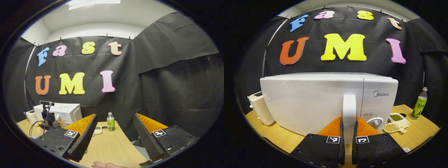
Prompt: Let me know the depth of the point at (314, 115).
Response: 147 millimetres

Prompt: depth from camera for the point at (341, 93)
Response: 131 millimetres

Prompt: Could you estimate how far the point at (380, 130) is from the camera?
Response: 141 millimetres

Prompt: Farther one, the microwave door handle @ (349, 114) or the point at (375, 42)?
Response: The point at (375, 42)

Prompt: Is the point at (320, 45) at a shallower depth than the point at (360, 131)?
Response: No

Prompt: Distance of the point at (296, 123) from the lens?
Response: 163 millimetres

